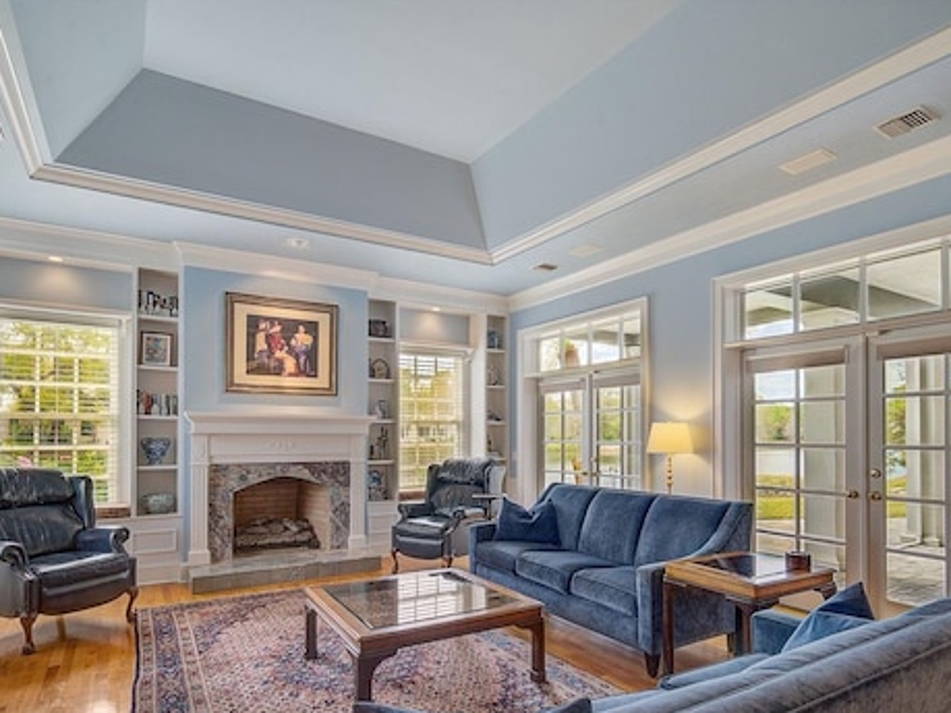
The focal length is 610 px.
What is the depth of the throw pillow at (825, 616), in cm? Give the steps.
Edges: (782, 646), (872, 612)
Real size ≈ 28.7 cm
Size in the image = sqrt((872 - 782)^2 + (646 - 612)^2) = 96 px
Depth = focal length * real size / size in the image = 610 * 28.7 / 96 = 182.4 cm
